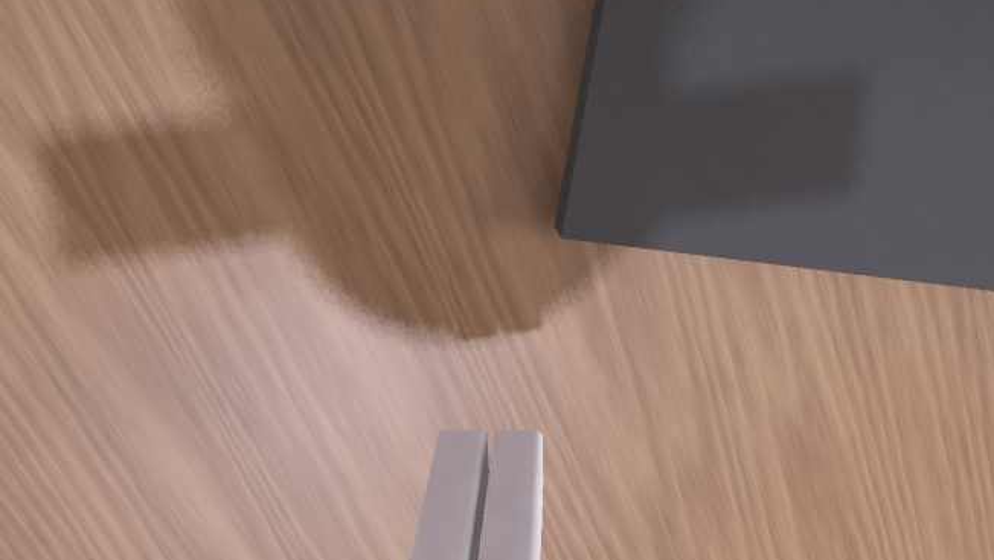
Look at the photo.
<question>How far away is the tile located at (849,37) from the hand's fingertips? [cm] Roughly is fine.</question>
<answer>8 centimeters, roughly.</answer>
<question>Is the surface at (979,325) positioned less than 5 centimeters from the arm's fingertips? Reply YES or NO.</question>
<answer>NO</answer>
